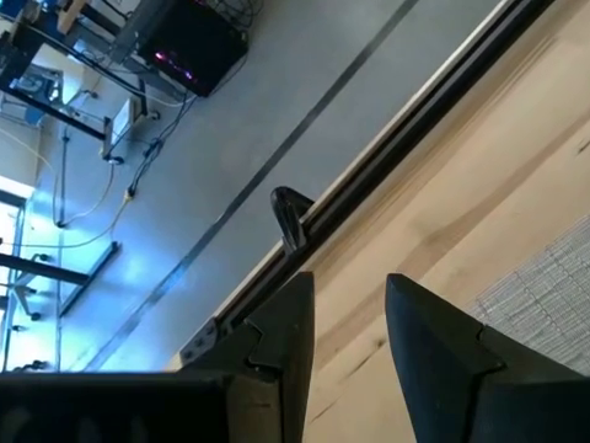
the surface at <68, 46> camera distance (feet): 9.4
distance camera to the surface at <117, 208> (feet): 10.8
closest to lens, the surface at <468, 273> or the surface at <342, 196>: surface at <468, 273>
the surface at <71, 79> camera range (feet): 14.4
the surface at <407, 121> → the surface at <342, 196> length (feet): 0.3
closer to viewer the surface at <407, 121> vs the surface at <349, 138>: surface at <407, 121>
